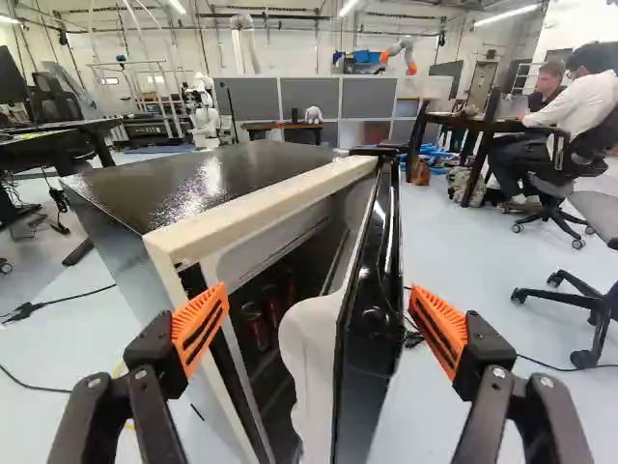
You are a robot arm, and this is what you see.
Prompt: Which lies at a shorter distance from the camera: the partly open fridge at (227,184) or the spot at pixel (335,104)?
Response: The partly open fridge at (227,184).

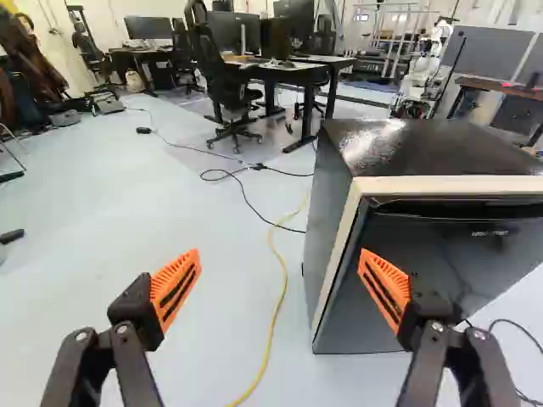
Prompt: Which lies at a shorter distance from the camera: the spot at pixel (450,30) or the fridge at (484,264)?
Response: The fridge at (484,264).

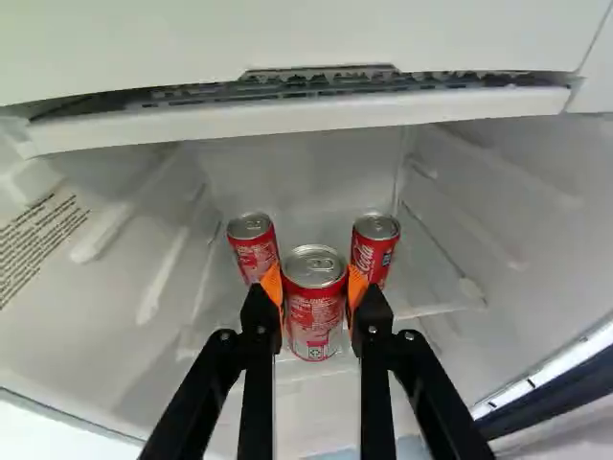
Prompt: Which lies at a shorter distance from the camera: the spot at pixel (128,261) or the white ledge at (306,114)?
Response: The white ledge at (306,114).

